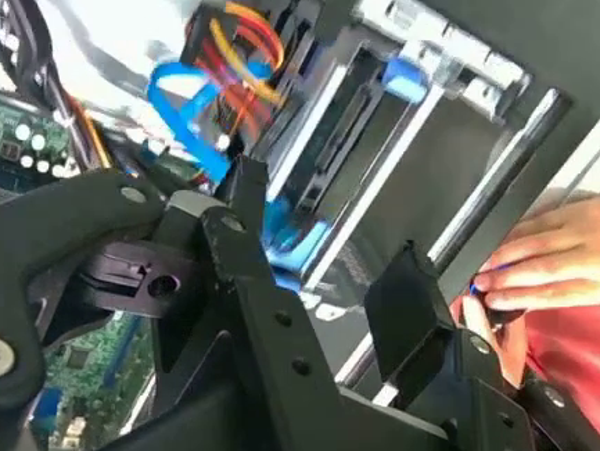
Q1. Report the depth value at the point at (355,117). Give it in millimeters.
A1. 224 millimeters.

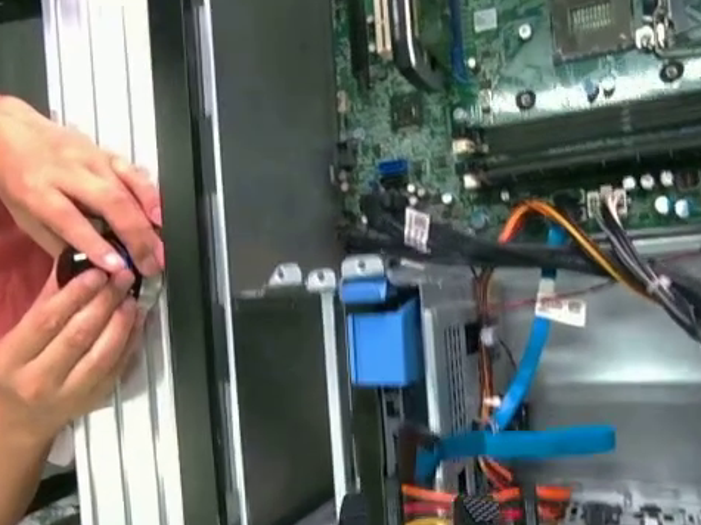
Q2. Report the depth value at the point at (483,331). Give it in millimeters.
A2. 280 millimeters.

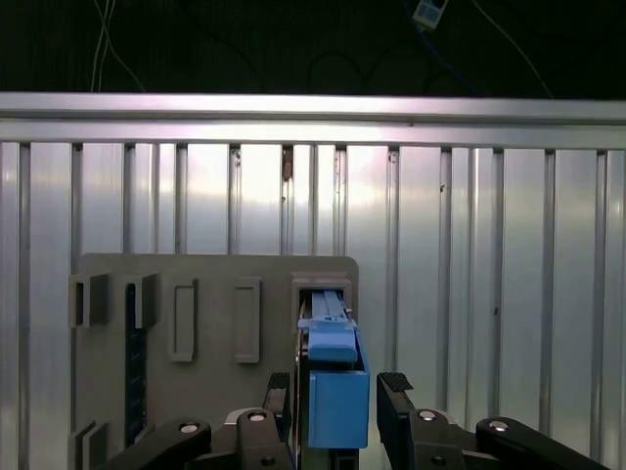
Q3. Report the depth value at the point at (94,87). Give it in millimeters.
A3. 1140 millimeters.

